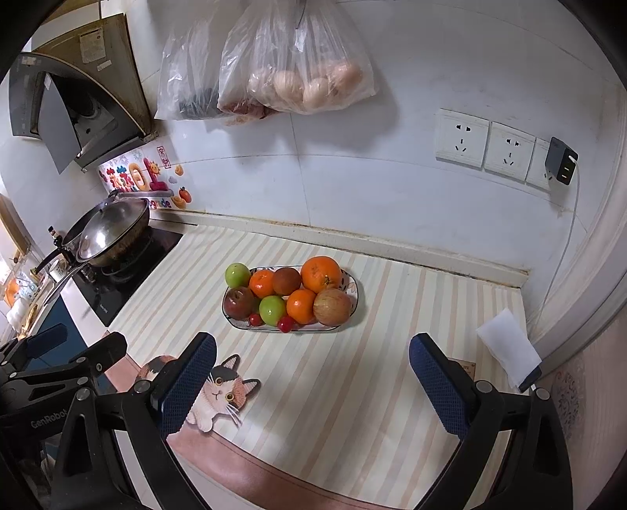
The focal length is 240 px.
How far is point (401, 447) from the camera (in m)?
0.27
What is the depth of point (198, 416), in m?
0.34
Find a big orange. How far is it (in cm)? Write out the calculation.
Pixel: (321, 273)
Edge pixels: (301, 279), (340, 268)
Apparent span = sqrt((340 - 301)**2 + (279 - 268)**2) = 41 px
Actual span ~ 7.2 cm
Depth = focal length * actual span / apparent span = 240 * 7.2 / 41 = 42.1 cm
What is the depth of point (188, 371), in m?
0.08
